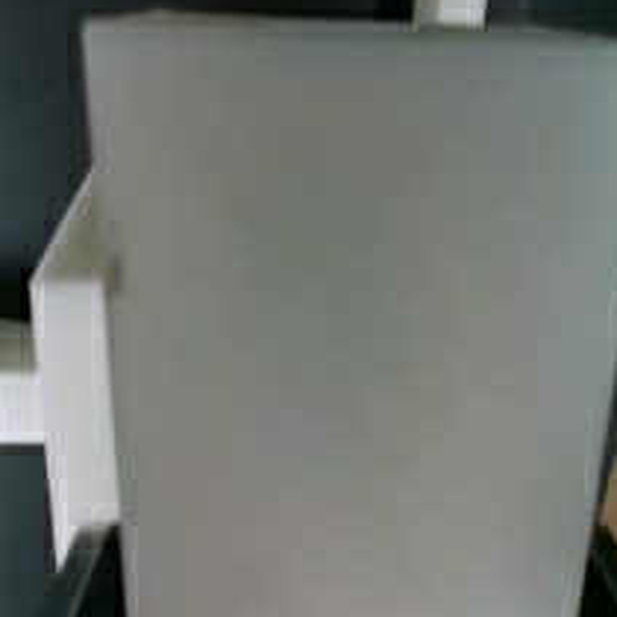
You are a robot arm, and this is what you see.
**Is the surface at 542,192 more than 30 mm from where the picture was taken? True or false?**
true

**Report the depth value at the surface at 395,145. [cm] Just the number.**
6.1

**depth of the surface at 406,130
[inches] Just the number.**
2.4

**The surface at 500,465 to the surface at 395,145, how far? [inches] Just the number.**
1.3

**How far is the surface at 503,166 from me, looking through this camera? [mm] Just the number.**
62

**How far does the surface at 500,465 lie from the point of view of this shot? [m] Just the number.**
0.072

